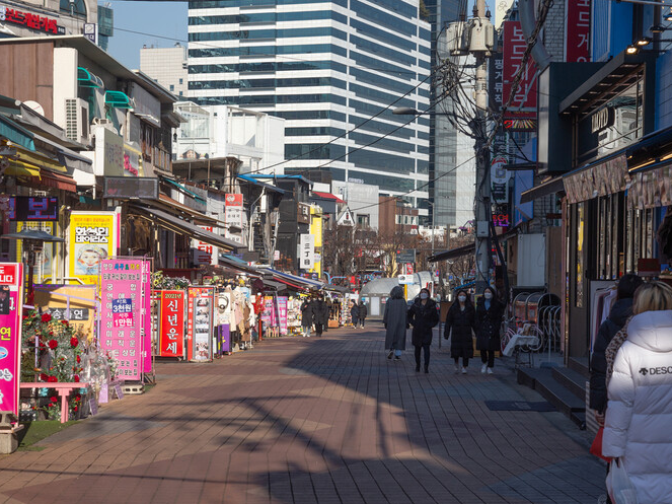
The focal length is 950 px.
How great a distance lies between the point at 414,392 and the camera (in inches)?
631

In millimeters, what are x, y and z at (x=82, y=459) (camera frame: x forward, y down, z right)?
(9547, 2079, -2535)

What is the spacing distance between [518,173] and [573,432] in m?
23.2

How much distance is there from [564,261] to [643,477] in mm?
13339

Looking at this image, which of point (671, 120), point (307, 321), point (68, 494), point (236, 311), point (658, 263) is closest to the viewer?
point (68, 494)

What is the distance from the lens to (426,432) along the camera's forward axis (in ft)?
37.9

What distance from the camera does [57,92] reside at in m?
23.0

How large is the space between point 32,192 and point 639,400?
15.2 metres

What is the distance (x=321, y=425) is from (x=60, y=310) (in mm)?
4061

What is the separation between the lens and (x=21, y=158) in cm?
1234

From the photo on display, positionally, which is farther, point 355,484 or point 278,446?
point 278,446

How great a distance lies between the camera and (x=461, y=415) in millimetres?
13109

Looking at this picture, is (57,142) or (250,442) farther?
(57,142)

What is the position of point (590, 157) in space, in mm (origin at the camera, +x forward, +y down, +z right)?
(17503, -1733, 4679)

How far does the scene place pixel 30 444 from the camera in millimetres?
10374

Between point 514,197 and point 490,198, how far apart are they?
1184 cm

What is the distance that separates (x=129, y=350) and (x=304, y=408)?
11.3ft

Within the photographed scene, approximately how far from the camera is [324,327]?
45075 millimetres

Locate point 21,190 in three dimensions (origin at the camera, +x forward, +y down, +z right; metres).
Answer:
(18.20, -1.18, -5.98)

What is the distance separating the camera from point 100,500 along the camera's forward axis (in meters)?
7.73

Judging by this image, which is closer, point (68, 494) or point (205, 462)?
point (68, 494)

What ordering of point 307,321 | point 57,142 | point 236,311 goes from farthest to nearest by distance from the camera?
point 307,321
point 236,311
point 57,142

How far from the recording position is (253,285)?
4312 centimetres
